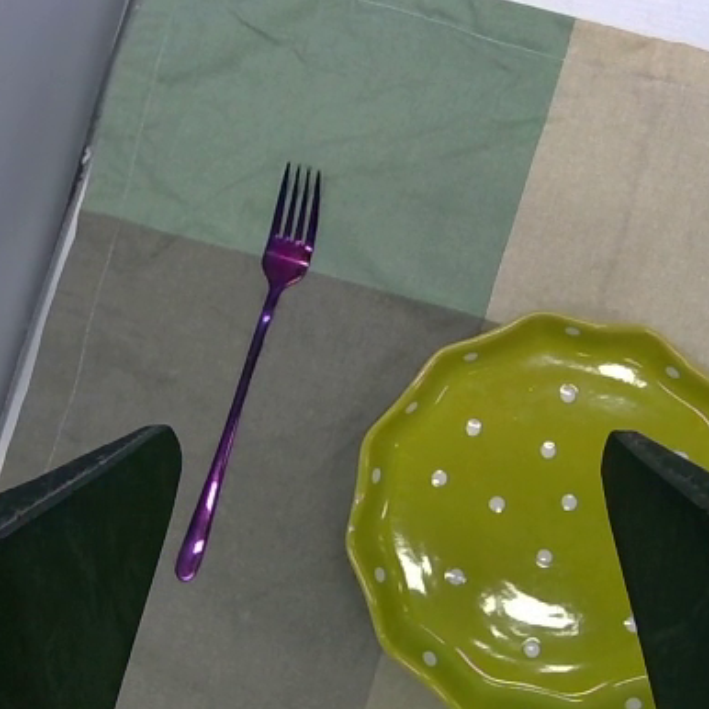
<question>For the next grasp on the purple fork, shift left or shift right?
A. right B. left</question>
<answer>B</answer>
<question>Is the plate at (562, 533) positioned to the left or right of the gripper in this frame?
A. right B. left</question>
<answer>A</answer>
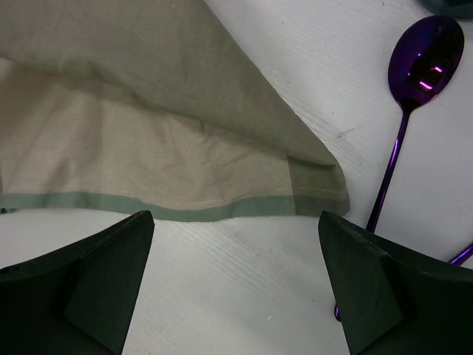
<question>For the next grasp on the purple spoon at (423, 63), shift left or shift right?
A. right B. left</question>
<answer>A</answer>
